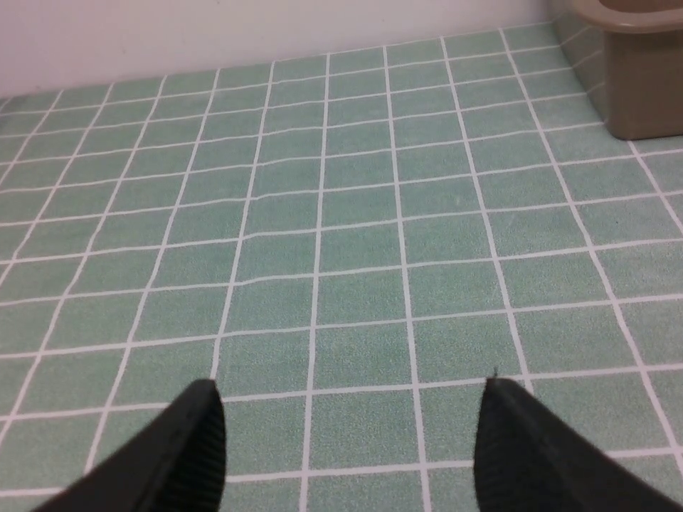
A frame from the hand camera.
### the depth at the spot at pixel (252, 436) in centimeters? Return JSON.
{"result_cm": 28}

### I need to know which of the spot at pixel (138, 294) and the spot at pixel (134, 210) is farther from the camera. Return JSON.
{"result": "spot at pixel (134, 210)"}

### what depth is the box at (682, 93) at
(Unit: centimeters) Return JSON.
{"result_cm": 37}

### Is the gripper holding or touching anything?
No object can be seen between the gripper's fingers, which are apart.

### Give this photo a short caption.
Green surface with white grid lines

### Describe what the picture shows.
A green surface marked with a grid of pale lines stretches toward a light-coloured edge, with part of a brown container at the top right and two dark, blurry gripper fingers at the bottom.

